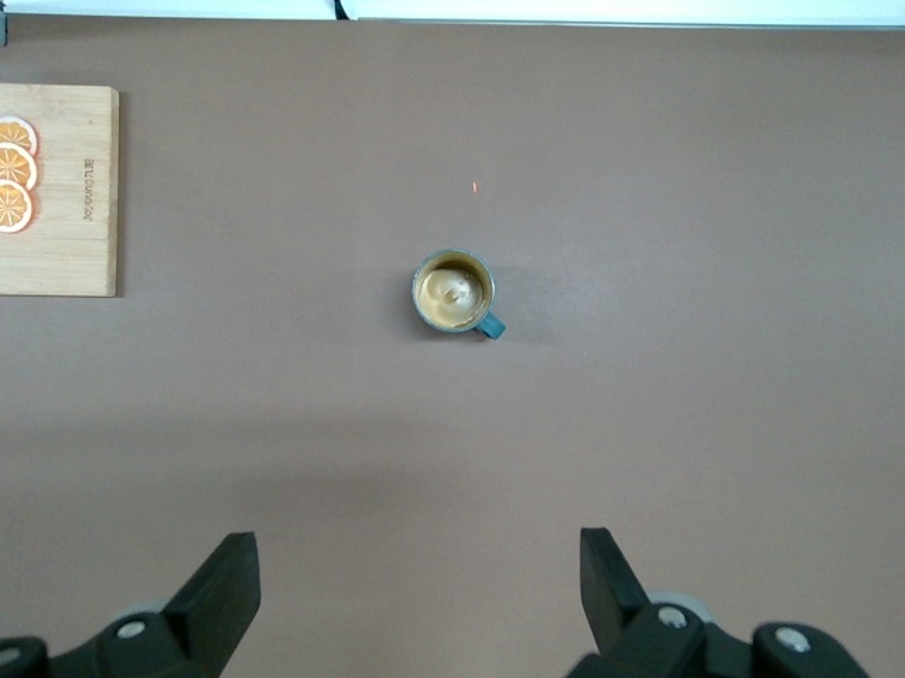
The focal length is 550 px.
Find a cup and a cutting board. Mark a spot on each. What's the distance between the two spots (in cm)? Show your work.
Cup: at (454, 288), depth ≈ 63.4 cm
Cutting board: at (58, 225), depth ≈ 61.3 cm
Offset in the image plane ≈ 45.3 cm
Depth offset = 63.4 - 61.3 = 2.1 cm
Straight-line distance = sqrt(offset in the image plane^2 + depth offset^2) = sqrt(45.3^2 + 2.1^2) = 45.3 cm
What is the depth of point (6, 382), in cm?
63.1
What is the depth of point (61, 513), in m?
0.63
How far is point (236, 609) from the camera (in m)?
0.14
